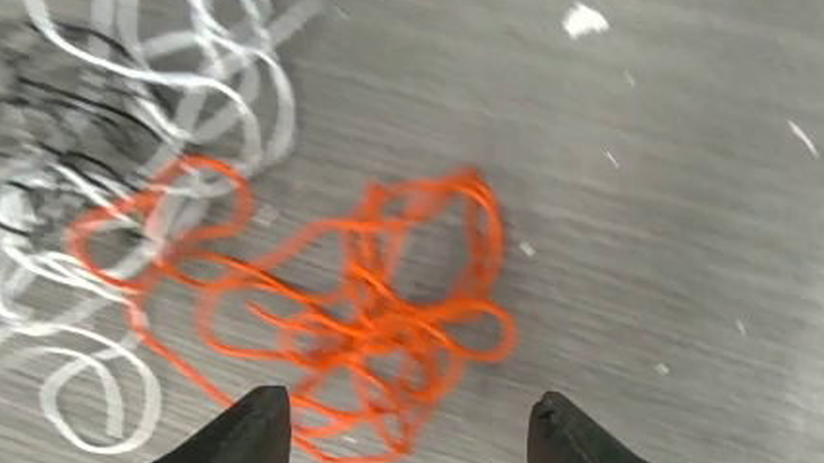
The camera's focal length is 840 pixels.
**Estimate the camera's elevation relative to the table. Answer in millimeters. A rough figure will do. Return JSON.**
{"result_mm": 236}

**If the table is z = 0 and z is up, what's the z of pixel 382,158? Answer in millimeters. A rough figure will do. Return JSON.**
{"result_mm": 0}

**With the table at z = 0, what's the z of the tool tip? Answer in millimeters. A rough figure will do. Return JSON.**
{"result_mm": 93}

